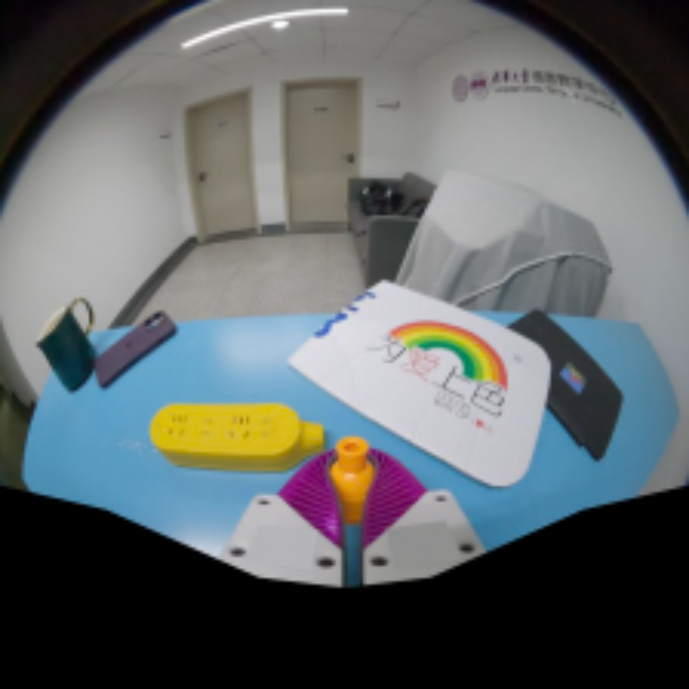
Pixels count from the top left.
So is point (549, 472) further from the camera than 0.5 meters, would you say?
no
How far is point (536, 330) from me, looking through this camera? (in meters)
About 0.351 meters.
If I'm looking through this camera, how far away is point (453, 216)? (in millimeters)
It's roughly 703 millimeters from the lens.
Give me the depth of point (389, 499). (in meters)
It's about 0.096 meters away.
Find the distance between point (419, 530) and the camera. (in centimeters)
7.0 centimeters from the camera.
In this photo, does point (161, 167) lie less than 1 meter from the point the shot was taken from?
no
